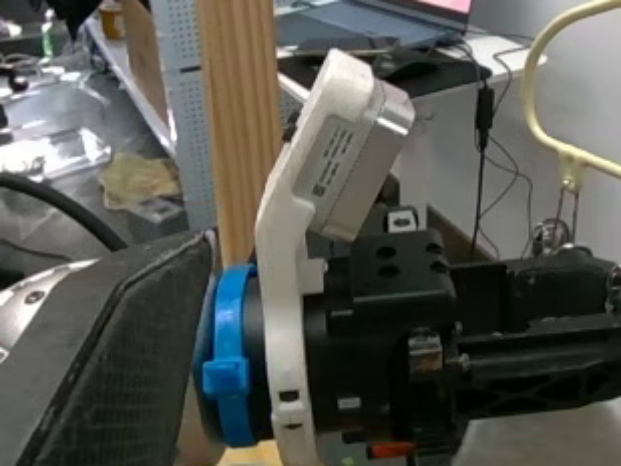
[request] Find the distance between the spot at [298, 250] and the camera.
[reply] 20.1cm
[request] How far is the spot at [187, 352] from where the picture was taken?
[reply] 10.3cm
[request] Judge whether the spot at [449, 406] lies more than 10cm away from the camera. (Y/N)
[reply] Y
